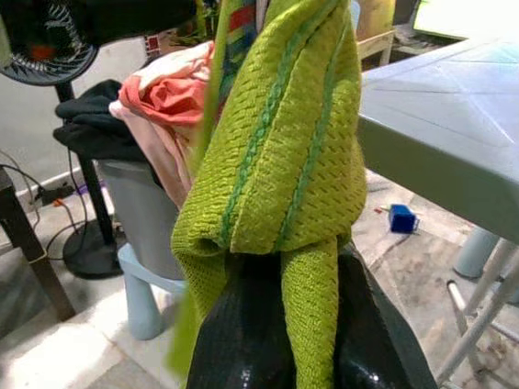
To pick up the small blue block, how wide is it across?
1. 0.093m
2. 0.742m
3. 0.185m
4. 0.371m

1

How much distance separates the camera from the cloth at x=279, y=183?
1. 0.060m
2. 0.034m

1

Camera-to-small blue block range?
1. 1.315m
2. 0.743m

1

